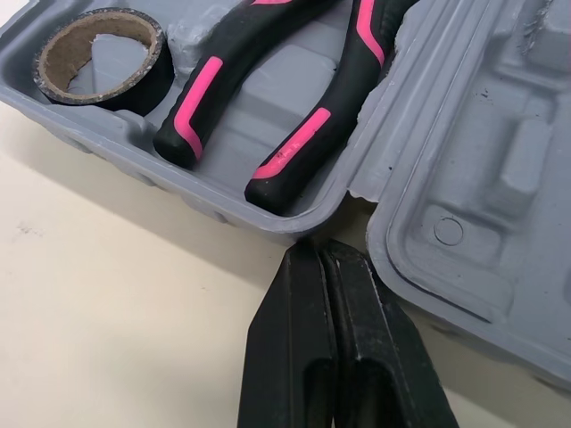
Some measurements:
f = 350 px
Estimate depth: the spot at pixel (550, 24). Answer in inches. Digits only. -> 4.1
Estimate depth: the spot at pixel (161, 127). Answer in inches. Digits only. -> 4.0
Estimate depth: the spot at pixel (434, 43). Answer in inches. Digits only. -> 4.0
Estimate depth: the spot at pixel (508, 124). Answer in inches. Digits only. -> 3.8
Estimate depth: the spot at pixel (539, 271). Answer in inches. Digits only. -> 3.2
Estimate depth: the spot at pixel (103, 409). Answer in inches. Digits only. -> 3.5
